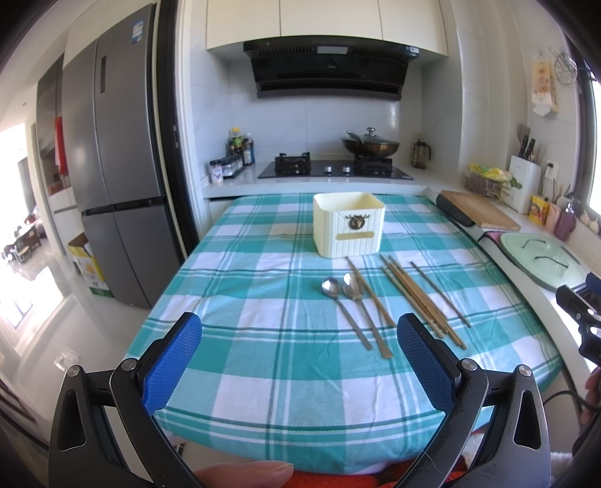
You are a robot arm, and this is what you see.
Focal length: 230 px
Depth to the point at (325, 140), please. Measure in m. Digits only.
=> 1.380
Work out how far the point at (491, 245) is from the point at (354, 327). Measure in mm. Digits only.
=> 491
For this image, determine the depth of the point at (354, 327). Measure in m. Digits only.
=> 0.378
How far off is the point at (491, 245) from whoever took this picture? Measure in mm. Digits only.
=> 493
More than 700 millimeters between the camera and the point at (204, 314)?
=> no
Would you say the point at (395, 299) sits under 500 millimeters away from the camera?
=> yes
